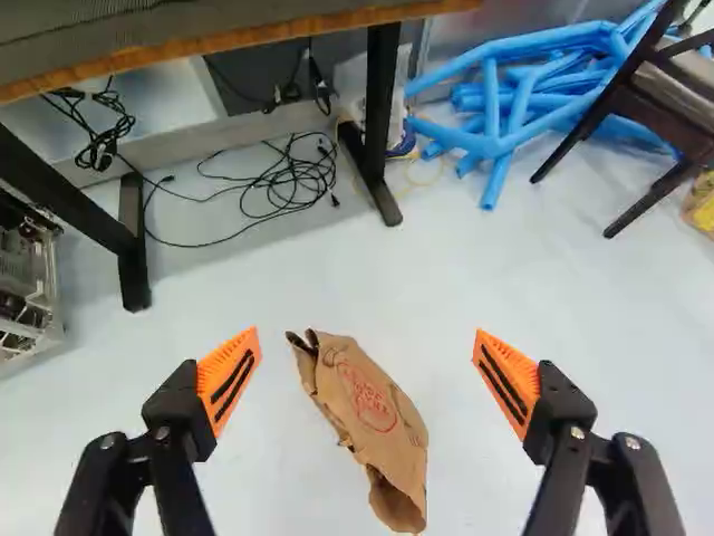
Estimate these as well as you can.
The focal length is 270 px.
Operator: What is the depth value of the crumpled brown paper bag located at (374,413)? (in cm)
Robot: 57
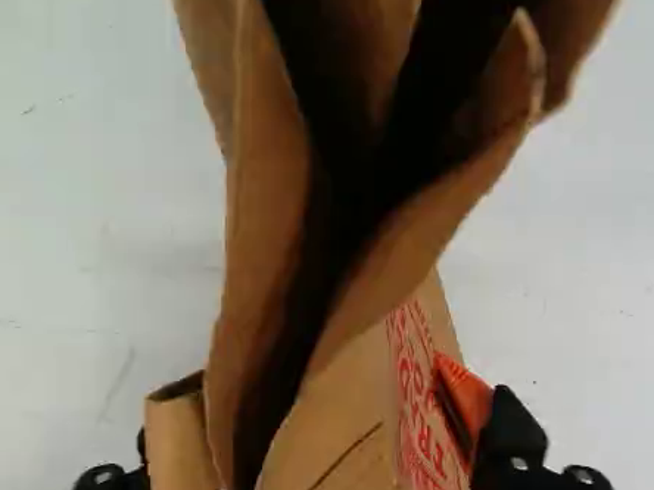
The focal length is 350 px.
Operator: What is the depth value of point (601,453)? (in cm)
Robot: 38
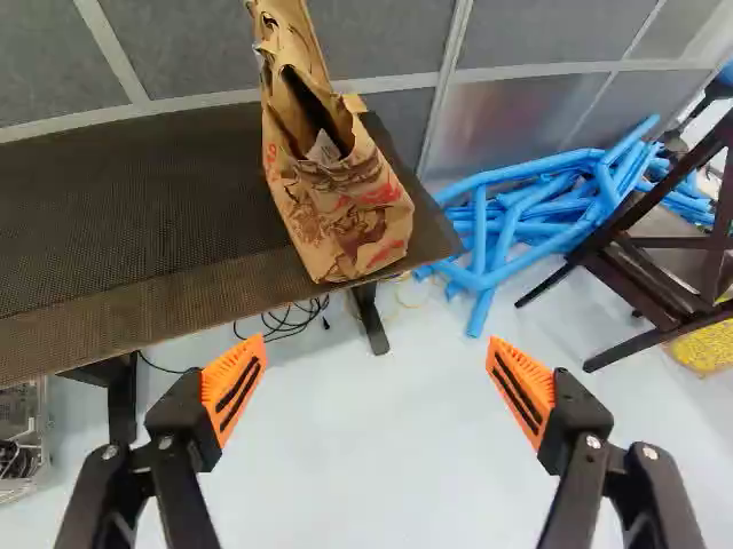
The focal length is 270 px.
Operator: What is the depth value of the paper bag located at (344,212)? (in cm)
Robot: 34
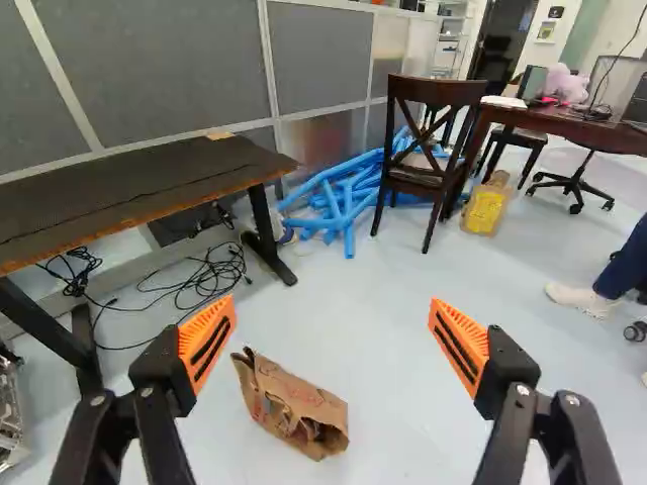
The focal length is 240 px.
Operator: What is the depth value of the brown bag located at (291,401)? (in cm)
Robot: 65
